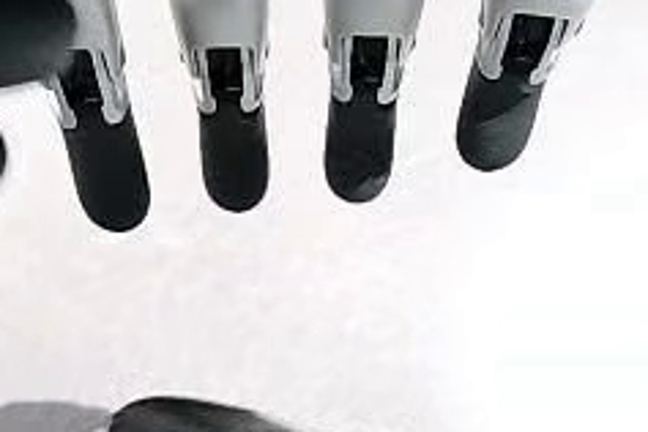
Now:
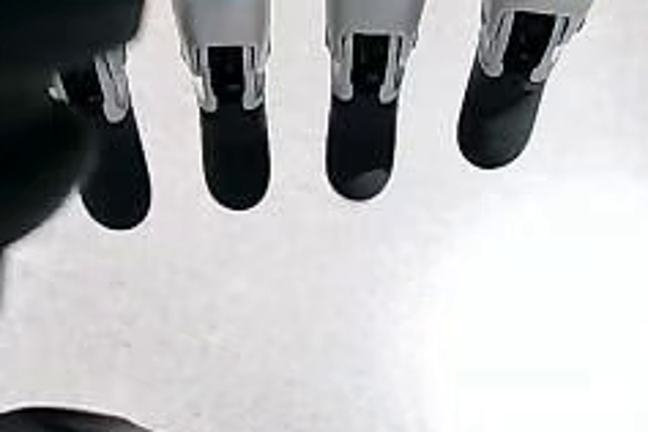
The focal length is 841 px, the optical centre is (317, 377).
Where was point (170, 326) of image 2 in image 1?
[300, 315]
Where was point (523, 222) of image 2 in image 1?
out of view
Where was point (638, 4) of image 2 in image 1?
out of view
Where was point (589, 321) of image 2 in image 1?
out of view
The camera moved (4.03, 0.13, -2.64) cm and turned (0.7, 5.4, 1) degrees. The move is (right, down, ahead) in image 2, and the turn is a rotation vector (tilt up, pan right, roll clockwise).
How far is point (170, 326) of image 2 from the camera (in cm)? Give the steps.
Match in image 1: (300, 315)
Lens distortion: small
Corrected for the turn = (300, 315) rotated by (-0.7, -5.4, -1) degrees = (219, 326)
Shift in x = 219 - 170 = 49 px
Pixels from centre = 219 - 317 = -98 px
Depth = (focal length * move right - pixels from centre * move ahead) / shift = (841 * 4.03 - (-98) * (-2.64)) / 49 = (3389.23 - 258.72) / 49 = 3130.51 / 49 = 63.9 cm
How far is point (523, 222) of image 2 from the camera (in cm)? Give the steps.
Match in image 1: out of view, so can't triangulate
Depth ≈ 64.2 cm
